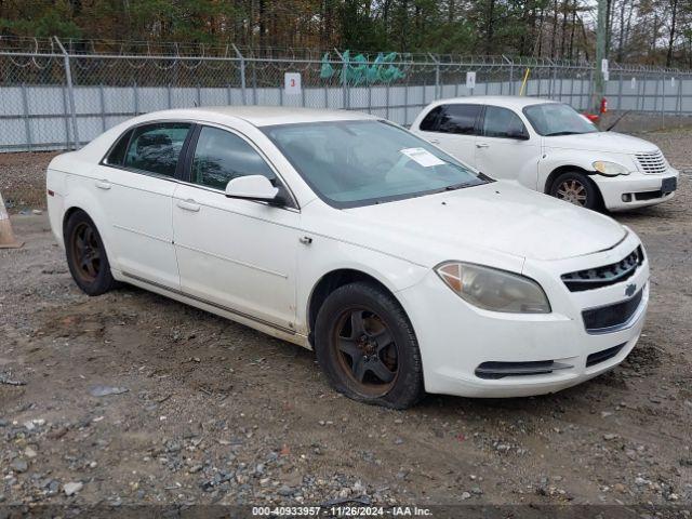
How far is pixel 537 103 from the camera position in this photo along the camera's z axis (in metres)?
10.6

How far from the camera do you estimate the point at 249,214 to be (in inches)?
178

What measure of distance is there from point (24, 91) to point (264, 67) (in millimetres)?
5662

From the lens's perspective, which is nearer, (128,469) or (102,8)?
(128,469)

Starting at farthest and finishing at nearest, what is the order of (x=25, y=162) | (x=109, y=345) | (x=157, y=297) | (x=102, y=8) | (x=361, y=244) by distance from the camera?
(x=102, y=8)
(x=25, y=162)
(x=157, y=297)
(x=109, y=345)
(x=361, y=244)

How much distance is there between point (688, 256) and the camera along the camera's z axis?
759cm

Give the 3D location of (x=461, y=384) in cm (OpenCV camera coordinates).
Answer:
(57, 62, 368)

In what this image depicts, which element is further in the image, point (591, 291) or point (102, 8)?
point (102, 8)

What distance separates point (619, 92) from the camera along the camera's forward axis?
31.4 m

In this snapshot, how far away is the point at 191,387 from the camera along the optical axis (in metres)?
4.36

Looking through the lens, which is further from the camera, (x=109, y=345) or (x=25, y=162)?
(x=25, y=162)

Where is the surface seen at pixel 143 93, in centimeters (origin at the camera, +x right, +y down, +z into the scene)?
(-473, -387, 1733)

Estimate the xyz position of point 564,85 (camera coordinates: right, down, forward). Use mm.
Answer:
(9228, -7314, 31312)

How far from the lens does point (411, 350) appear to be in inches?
147

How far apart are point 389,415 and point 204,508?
45.2 inches

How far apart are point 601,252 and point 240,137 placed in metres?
2.33

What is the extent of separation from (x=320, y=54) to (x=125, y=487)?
27.1m

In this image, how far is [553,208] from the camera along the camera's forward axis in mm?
4520

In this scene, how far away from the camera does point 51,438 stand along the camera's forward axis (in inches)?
148

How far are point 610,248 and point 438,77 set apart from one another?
18.3 meters

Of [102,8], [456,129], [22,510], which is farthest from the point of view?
[102,8]

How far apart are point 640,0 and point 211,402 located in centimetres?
6415

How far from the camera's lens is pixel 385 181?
4.68 meters
